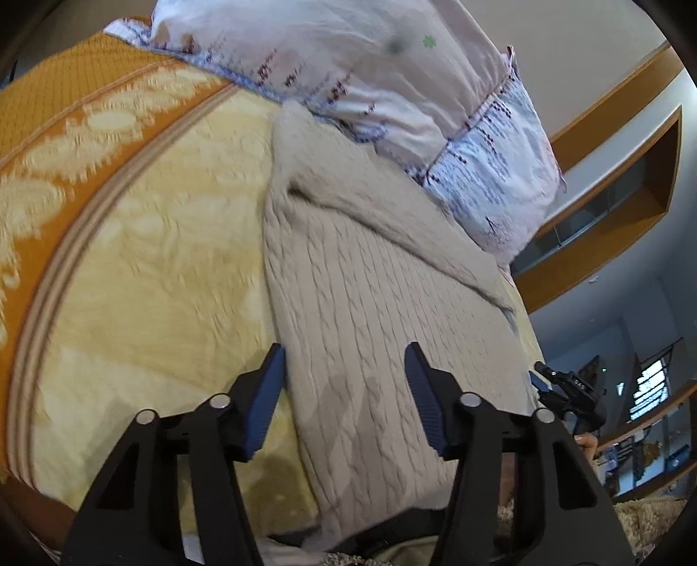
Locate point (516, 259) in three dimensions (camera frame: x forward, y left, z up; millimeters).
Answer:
(1651, -1225, 177)

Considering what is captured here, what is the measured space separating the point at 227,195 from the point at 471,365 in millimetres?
259

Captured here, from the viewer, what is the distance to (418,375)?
0.325 feet

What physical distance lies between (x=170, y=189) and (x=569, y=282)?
6.688 feet

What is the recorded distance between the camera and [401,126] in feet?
1.137

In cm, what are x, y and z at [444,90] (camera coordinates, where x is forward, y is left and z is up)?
(32.2, -15.5, 30.7)

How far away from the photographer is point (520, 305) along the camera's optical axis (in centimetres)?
65.5

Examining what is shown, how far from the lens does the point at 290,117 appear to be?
23.4 cm

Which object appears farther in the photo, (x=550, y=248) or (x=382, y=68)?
(x=550, y=248)

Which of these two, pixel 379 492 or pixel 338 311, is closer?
pixel 379 492

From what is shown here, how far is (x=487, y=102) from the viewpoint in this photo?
37.8 centimetres

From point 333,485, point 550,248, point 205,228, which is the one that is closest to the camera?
point 333,485

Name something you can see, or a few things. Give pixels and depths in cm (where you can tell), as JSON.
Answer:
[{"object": "yellow bedspread", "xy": [165, 270], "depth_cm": 10.1}, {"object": "pillows", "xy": [392, 87], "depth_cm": 30.4}, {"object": "beige cable-knit sweater", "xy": [374, 314]}]

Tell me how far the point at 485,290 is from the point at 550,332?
8.205 ft

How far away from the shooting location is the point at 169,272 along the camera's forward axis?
0.335 feet

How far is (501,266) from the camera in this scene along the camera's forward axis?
0.625 m

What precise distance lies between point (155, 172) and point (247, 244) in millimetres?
77

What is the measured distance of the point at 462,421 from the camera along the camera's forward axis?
0.070m
